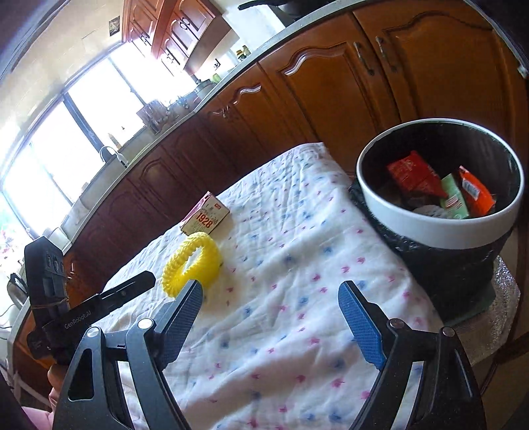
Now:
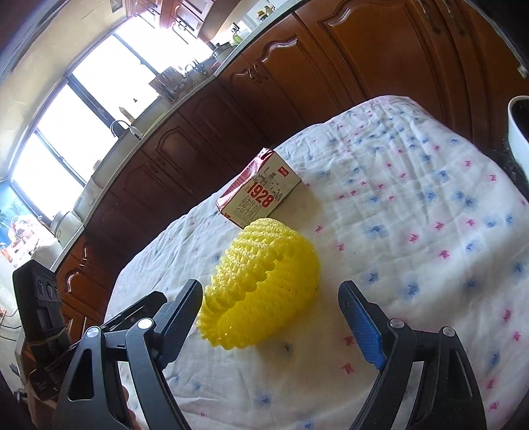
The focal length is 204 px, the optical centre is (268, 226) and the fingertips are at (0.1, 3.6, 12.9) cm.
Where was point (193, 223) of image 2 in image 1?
[167, 240]
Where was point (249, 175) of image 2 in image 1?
[198, 208]
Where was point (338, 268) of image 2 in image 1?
[232, 256]
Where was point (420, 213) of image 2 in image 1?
[279, 226]
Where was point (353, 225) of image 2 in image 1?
[245, 234]
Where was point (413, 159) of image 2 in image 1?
[290, 194]
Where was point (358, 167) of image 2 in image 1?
[260, 202]
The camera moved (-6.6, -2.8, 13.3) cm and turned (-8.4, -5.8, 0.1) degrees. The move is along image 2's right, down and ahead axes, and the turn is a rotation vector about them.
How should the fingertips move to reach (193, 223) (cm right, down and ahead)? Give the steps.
Same point in image 1: (167, 240)
Lens distortion: too large to triangulate
Depth by eye ≈ 33.0 cm
Right of the camera ≈ -12.7 cm
Down from the camera ≈ -0.6 cm
Offset = (right, down, depth) - fingertips = (-12.7, -0.6, 33.0) - (0.1, 3.6, 12.9) = (-12.8, -4.2, 20.1) cm
Is that point where the fingertips would close? no
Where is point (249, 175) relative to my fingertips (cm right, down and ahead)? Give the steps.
Same point in image 1: (198, 208)
Lens distortion: too large to triangulate
Depth by eye ≈ 20.6 cm
Right of the camera ≈ -2.0 cm
Down from the camera ≈ -5.3 cm
Offset = (right, down, depth) - fingertips = (-2.0, -5.3, 20.6) - (0.1, 3.6, 12.9) = (-2.1, -8.9, 7.7) cm
Is that point where the fingertips would close? no
